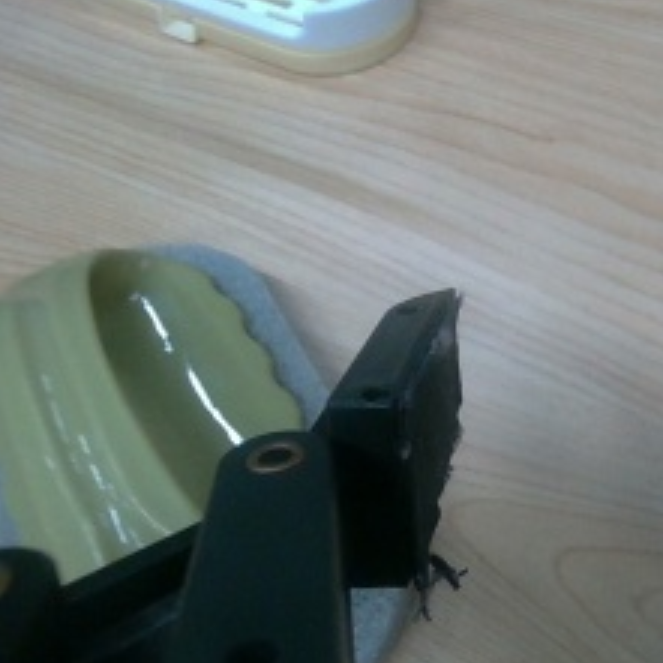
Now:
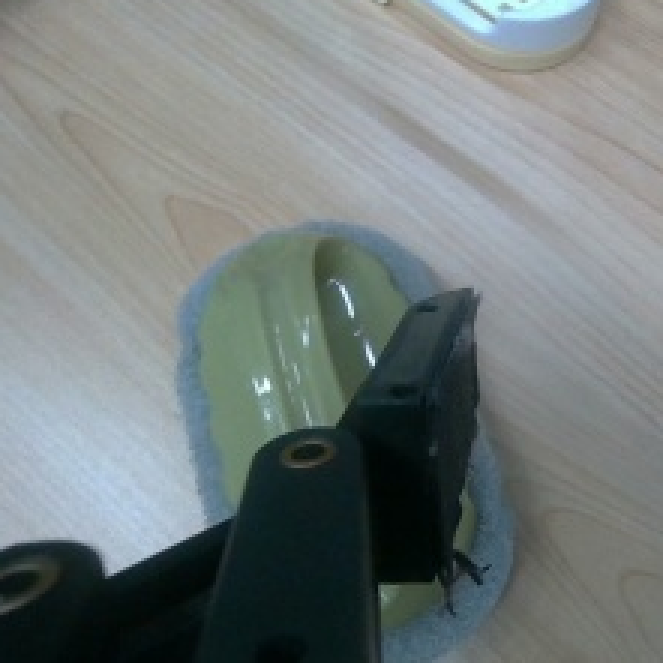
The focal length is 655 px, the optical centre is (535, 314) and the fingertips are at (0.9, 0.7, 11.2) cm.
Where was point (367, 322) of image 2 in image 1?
[185, 333]
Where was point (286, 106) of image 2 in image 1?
[97, 158]
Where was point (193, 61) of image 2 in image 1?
out of view
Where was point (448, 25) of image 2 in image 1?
[259, 41]
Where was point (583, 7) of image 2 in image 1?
out of view
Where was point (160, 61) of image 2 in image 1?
out of view
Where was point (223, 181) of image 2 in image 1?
[30, 246]
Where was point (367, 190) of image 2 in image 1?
[196, 218]
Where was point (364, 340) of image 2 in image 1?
[182, 352]
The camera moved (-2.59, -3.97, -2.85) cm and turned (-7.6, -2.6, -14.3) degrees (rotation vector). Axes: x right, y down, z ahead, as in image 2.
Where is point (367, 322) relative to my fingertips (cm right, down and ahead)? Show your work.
Same point in image 1: (185, 333)
Lens distortion: small
Corrected for the turn = (185, 333) rotated by (7.6, 2.6, 14.3) degrees = (234, 164)
Parallax in y = 164 - 322 = -158 px
Pixels from centre = 164 - 314 = -150 px
Depth = (focal length * move down - pixels from centre * move ahead) / parallax = (655 * (-3.97) - (-150) * (-2.85)) / (-158) = (-2600.35 - 427.5) / (-158) = -3027.85 / (-158) = 19.2 cm
Right of the camera = (x - centre x) * depth / focal length = (367 - 535) * 19.2 / 655 = -4.9 cm
Down from the camera = (y - centre y) * depth / focal length = (322 - 314) * 19.2 / 655 = 0.2 cm
From the fingertips = (right, down, depth) - fingertips = (-4.9, 0.2, 19.2) - (0.9, 0.7, 11.2) = (-5.8, -0.5, 8.0) cm
Would closing now pinch that exact spot? no
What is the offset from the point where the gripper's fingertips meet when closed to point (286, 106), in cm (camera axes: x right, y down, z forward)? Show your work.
Same point in image 1: (97, 158)
Lens distortion: small
Corrected for the turn = (97, 158) rotated by (7.6, 2.6, 14.3) degrees = (181, -35)
Parallax in y = -35 - 106 = -141 px
Pixels from centre = -35 - 314 = -349 px
Depth = (focal length * move down - pixels from centre * move ahead) / parallax = (655 * (-3.97) - (-349) * (-2.85)) / (-141) = (-2600.35 - 994.65) / (-141) = -3595 / (-141) = 25.5 cm
Right of the camera = (x - centre x) * depth / focal length = (286 - 535) * 25.5 / 655 = -9.7 cm
Down from the camera = (y - centre y) * depth / focal length = (106 - 314) * 25.5 / 655 = -8.1 cm
From the fingertips = (right, down, depth) - fingertips = (-9.7, -8.1, 25.5) - (0.9, 0.7, 11.2) = (-10.6, -8.8, 14.3) cm
Would closing now pinch that exact spot? no
